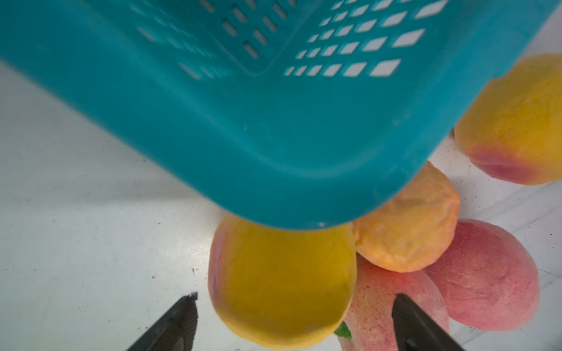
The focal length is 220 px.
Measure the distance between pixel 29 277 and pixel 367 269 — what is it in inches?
7.95

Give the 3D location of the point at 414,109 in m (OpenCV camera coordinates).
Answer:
(0.032, -0.015, 0.053)

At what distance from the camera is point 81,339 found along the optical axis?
0.490 feet

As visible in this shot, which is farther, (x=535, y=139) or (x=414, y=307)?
(x=535, y=139)

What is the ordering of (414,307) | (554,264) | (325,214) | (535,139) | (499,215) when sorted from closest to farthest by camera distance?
(325,214), (414,307), (535,139), (499,215), (554,264)

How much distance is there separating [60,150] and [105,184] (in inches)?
1.00

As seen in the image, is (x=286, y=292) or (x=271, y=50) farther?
(x=271, y=50)

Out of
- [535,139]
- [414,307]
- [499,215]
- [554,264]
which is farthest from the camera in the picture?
[554,264]

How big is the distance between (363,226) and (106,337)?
7.06 inches

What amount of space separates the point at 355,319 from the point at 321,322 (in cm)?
5.7

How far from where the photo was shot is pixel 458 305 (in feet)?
0.517

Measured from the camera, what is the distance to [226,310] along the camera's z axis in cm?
9.4

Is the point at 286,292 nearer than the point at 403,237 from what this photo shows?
Yes

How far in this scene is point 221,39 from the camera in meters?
0.127

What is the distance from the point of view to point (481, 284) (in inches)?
5.79

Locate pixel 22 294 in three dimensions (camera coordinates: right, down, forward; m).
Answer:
(-0.149, 0.064, 0.136)

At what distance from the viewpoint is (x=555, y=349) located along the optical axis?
0.309 m

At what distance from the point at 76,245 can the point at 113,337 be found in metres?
0.066

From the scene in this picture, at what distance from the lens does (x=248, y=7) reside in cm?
12.7

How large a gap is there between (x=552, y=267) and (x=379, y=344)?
0.307m

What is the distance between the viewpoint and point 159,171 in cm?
13.8

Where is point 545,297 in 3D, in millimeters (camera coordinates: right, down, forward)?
(336, 146, 270)

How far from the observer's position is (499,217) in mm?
217
